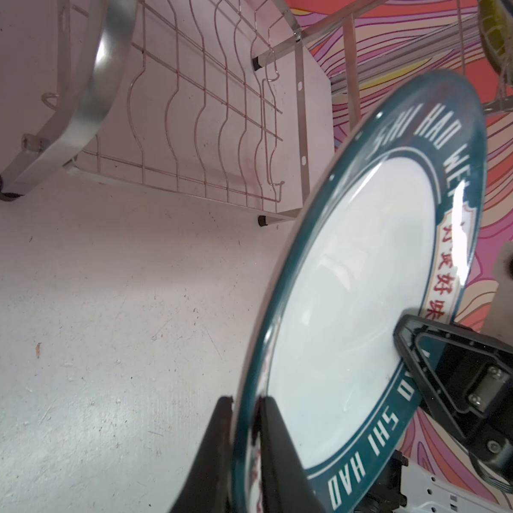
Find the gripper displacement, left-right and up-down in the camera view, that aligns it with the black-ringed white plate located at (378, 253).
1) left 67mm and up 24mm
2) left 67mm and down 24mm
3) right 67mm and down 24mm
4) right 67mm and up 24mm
4)
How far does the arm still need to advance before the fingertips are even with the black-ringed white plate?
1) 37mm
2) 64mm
2)
